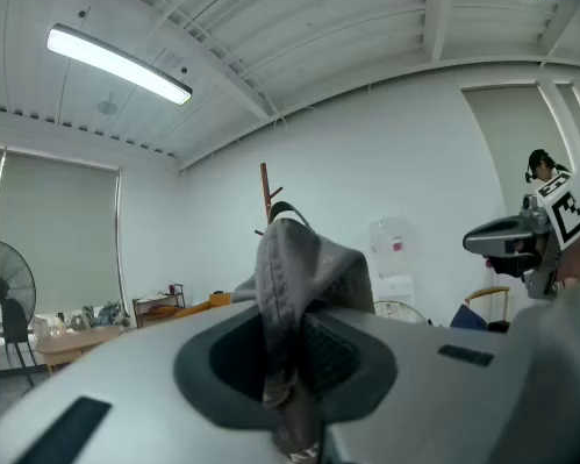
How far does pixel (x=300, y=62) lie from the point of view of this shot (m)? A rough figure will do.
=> 1.3m
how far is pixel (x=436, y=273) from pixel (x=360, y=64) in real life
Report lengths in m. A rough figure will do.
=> 2.2m
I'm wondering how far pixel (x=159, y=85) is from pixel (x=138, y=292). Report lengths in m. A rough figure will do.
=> 2.5m
